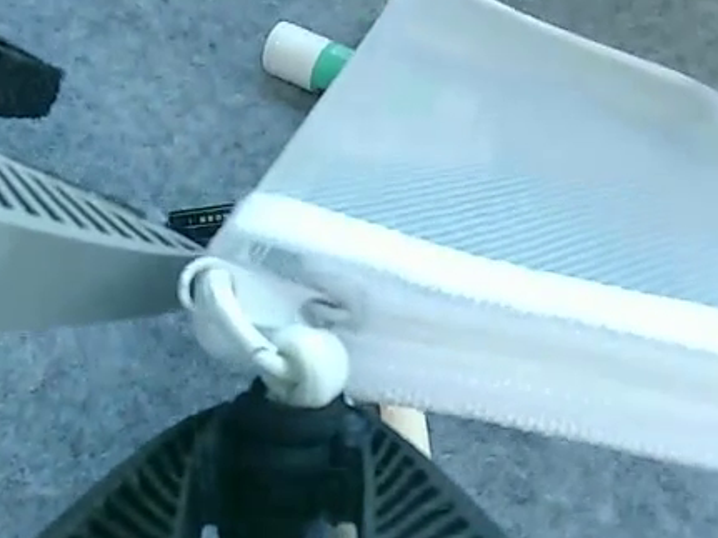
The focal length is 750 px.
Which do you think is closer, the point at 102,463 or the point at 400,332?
the point at 400,332

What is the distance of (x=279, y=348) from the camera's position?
0.113 m

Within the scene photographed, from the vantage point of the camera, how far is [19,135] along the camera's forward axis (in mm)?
260

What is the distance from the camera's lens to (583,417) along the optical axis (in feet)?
0.454

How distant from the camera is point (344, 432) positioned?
0.114 m

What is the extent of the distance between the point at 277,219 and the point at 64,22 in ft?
0.722

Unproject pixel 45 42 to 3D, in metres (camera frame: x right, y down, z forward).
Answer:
(-0.121, -0.088, 0.289)

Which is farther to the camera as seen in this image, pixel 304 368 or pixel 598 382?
pixel 598 382

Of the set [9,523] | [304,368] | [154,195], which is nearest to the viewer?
[304,368]

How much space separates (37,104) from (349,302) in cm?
9.8

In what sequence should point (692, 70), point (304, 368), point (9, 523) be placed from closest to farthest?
point (304, 368)
point (9, 523)
point (692, 70)

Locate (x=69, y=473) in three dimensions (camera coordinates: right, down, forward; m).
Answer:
(-0.076, 0.054, 0.194)

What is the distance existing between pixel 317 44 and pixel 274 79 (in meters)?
0.024

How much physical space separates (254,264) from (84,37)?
0.212m

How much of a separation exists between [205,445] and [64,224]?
0.128ft

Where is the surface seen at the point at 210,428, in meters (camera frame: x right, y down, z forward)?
(-0.023, 0.025, 0.115)

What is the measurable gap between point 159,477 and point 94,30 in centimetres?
24.0

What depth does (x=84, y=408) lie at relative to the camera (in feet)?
0.672

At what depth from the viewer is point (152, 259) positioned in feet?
0.399

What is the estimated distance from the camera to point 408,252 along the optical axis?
12.6cm

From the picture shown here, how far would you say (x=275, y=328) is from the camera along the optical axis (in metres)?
0.119

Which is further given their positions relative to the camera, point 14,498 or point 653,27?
point 653,27

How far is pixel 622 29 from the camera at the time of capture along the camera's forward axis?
322 mm
